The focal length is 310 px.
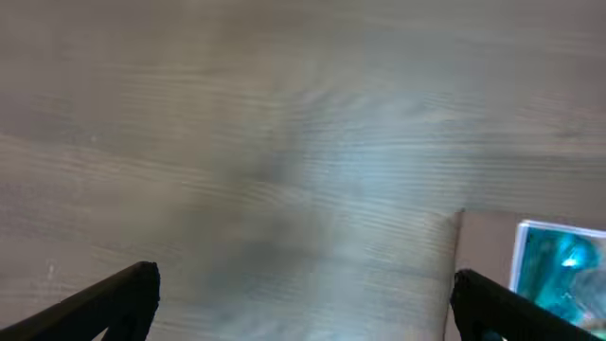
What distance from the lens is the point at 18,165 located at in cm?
36.7

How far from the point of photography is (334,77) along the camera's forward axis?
1.218 ft

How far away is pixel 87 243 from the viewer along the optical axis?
0.364m

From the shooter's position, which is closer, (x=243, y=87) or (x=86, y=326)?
(x=86, y=326)

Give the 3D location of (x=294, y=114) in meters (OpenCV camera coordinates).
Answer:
(-0.012, -0.069, 0.370)

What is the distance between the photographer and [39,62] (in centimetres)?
37.2

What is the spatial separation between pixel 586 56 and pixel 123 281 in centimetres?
51.7

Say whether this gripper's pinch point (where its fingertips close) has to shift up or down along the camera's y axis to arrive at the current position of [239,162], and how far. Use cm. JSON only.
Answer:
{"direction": "up", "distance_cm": 4.5}

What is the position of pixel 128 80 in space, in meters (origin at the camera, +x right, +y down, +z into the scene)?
(-0.214, -0.110, 0.371)

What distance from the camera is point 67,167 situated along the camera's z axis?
1.205 ft

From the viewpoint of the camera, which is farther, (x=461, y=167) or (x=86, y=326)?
(x=461, y=167)

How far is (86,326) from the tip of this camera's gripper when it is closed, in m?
0.055

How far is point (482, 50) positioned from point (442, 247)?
9.61 inches

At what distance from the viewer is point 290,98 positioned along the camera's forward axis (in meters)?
0.370

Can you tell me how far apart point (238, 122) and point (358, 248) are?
20.7 cm

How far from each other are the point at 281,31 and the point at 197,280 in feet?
1.035

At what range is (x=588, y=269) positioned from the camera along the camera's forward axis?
8.94 inches

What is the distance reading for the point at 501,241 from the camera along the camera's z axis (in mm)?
281

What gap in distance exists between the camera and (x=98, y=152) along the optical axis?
368 millimetres

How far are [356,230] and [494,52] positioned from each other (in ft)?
0.903

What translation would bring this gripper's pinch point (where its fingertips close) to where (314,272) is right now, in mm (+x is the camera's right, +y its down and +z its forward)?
(14, 85, 268)

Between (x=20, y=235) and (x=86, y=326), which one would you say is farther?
(x=20, y=235)

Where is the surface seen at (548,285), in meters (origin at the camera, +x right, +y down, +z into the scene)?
(0.188, 0.087, 0.233)

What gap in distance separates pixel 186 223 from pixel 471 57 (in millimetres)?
398

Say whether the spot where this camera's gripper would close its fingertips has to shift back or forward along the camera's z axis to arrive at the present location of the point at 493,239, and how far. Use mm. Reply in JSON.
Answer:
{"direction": "forward", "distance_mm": 197}
